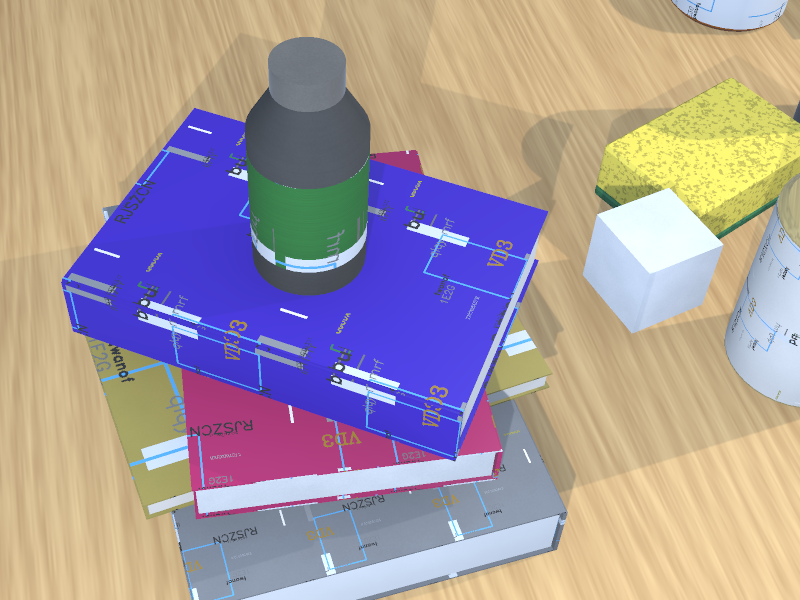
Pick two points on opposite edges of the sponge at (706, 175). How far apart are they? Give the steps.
Real size ≈ 8.1 cm
Edges: (671, 110), (735, 228)
Size in pixels = sqrt((735 - 671)^2 + (228 - 110)^2) = 134 px
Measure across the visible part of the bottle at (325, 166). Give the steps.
Real size ≈ 4.9 cm
Edges: (247, 166), (368, 166)
Size in pixels = 368 - 247 = 121 px
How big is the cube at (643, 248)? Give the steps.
Real size ≈ 7.4 cm
Edges: (610, 209), (693, 307)
Size in pixels = sqrt((693 - 610)^2 + (307 - 209)^2) = 128 px
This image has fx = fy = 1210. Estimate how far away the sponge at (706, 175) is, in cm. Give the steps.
Depth = focal length * real size / size in pixels = 1210 * 8.1 / 134 = 73.1 cm
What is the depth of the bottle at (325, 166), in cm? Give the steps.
Depth = focal length * real size / size in pixels = 1210 * 4.9 / 121 = 49.0 cm
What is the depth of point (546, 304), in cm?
67.1
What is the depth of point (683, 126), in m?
0.72
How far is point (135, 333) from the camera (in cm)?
53.6
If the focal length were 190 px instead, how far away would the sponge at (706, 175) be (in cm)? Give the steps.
Depth = focal length * real size / size in pixels = 190 * 8.1 / 134 = 11.5 cm
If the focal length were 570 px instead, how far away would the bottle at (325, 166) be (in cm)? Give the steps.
Depth = focal length * real size / size in pixels = 570 * 4.9 / 121 = 23.1 cm
